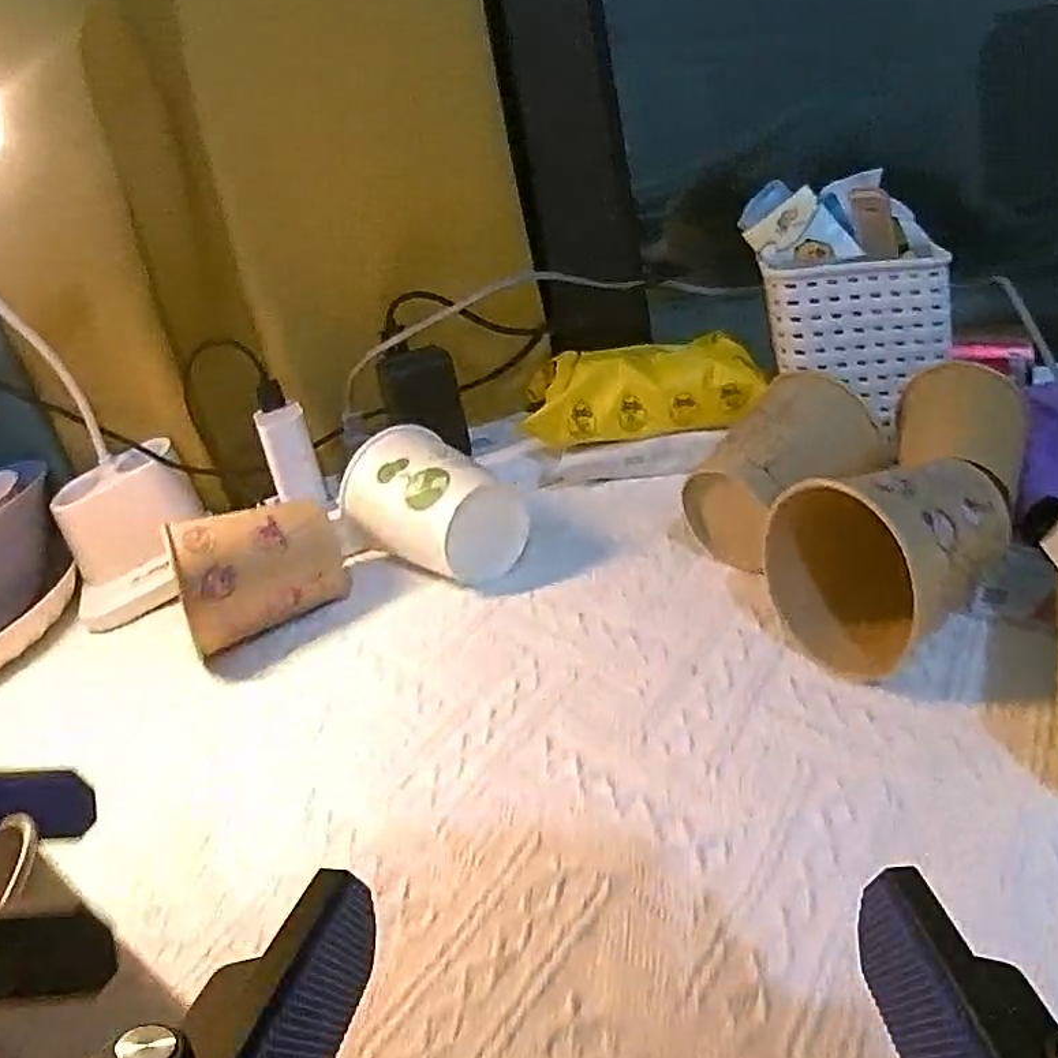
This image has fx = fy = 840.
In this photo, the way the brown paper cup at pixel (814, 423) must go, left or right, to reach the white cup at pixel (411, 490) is left.
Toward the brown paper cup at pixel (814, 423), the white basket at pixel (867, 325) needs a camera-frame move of 43 millimetres to the left, 69 millimetres down and 43 millimetres back.
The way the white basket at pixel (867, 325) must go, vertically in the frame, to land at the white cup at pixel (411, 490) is down.
